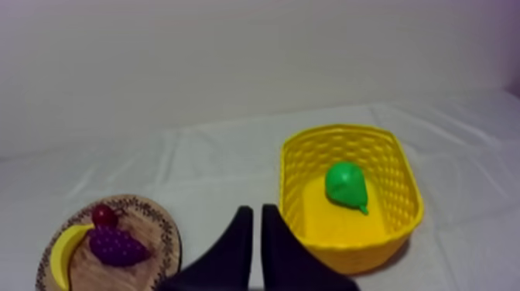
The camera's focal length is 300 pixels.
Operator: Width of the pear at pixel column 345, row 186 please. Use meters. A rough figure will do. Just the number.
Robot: 0.06
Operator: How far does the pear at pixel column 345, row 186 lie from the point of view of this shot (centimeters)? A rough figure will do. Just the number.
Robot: 44
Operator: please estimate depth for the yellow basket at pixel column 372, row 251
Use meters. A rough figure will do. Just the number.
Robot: 0.31
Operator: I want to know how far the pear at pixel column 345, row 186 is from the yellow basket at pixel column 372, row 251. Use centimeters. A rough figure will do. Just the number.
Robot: 14
